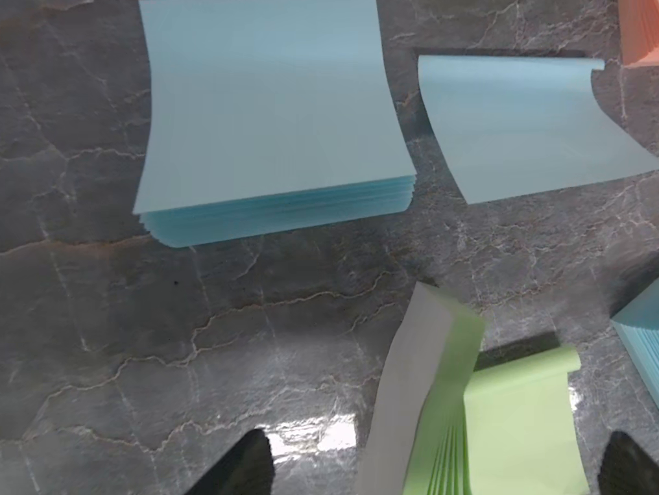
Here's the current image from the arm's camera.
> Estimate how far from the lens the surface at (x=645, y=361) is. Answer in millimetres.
It's roughly 160 mm from the lens.
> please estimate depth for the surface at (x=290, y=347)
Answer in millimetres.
The depth is 168 mm.
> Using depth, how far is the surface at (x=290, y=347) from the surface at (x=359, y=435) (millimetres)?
The distance is about 41 mm.
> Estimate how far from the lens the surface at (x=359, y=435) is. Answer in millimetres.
About 171 mm from the camera.
